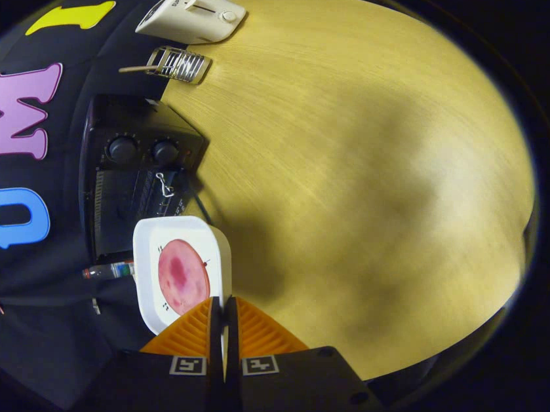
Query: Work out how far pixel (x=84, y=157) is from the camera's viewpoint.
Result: 18.9 centimeters.
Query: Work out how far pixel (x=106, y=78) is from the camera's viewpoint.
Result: 36.3 centimeters.
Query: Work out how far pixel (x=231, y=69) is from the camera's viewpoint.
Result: 29.8 centimeters.
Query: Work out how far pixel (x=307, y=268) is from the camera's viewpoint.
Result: 25.2 centimeters.
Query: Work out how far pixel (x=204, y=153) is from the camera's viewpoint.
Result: 34.1 centimeters.
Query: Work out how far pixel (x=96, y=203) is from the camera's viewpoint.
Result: 24.6 centimeters.
